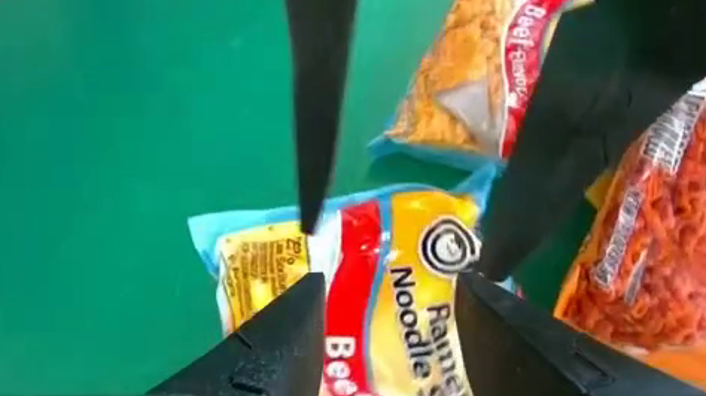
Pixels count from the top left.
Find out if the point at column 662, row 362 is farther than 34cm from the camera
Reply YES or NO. NO
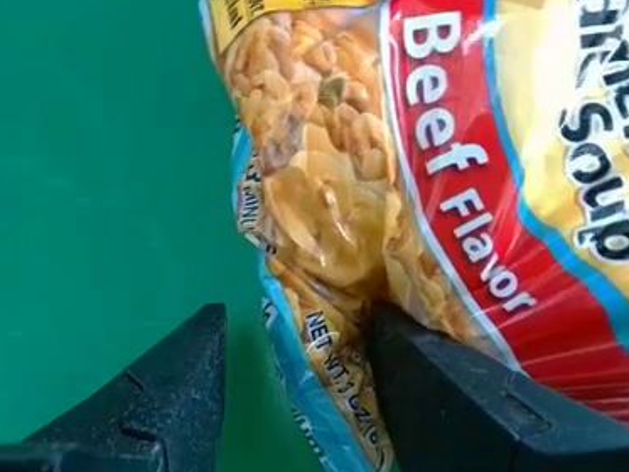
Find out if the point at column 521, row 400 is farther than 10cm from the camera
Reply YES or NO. NO
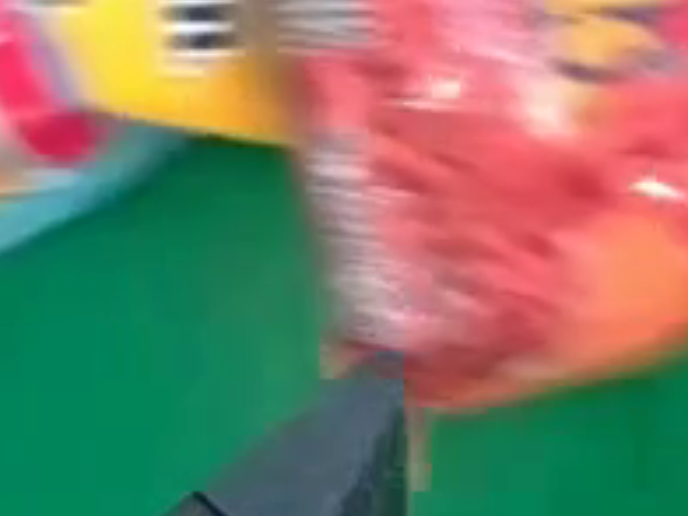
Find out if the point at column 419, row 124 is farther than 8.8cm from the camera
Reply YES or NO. YES
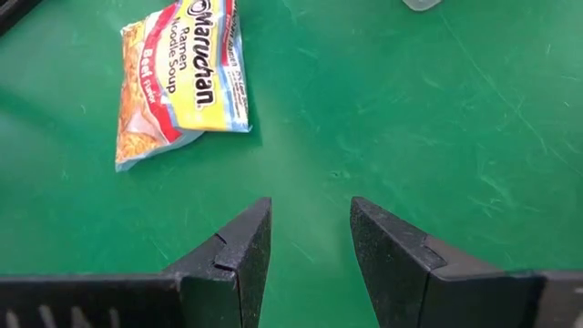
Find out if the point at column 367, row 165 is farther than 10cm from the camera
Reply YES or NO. YES
